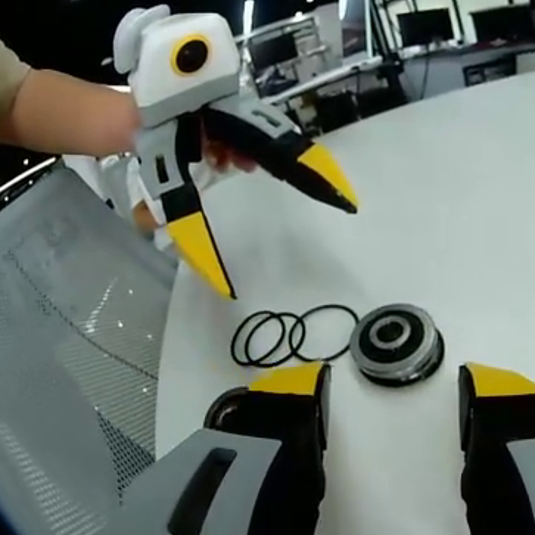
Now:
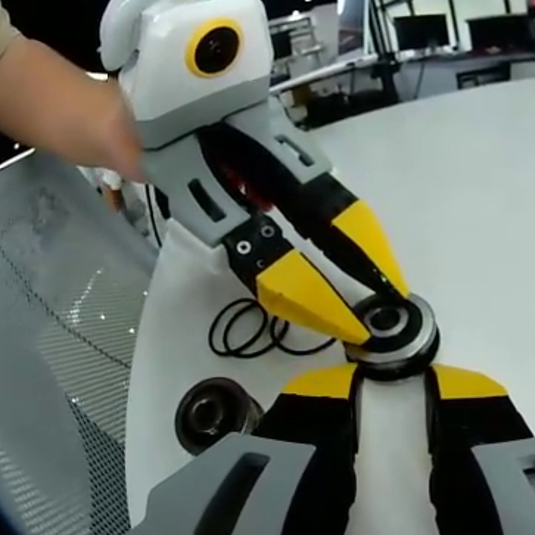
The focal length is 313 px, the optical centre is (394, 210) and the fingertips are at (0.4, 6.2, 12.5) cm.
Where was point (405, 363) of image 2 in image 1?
[411, 371]
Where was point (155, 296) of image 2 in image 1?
[176, 309]
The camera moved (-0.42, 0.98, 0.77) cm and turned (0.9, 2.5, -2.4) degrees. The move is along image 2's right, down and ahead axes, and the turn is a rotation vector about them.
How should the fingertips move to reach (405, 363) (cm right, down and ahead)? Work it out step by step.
Match in image 1: (411, 371)
Lens distortion: too large to triangulate
Estimated depth ~ 11.4 cm
Right of the camera ~ 0.4 cm
Down from the camera ~ 6.1 cm
Offset = (right, down, depth) - fingertips = (0.4, 6.1, 11.4) - (0.4, 6.2, 12.5) = (0.0, -0.1, -1.1) cm
Would closing now pinch that exact spot? yes
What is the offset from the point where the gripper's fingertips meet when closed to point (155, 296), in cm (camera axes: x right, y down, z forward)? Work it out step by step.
Match in image 1: (176, 309)
Lens distortion: noticeable, but triangulation still works here
With the camera's turn undone = (176, 309) rotated by (-0.9, -2.5, 2.4) degrees = (150, 308)
Shift in y = 308 - 296 = 12 px
Pixels from centre = 308 - 210 = 98 px
Depth = (focal length * move down - pixels from centre * move ahead) / shift = (313 * 0.98 - 98 * 0.77) / 12 = (306.74 - 75.46) / 12 = 231.28 / 12 = 19.3 cm
Right of the camera ~ -19.5 cm
Down from the camera ~ 7.1 cm
Offset = (right, down, depth) - fingertips = (-19.5, 7.1, 19.3) - (0.4, 6.2, 12.5) = (-19.9, 0.9, 6.8) cm
Would closing now pinch that exact spot? no
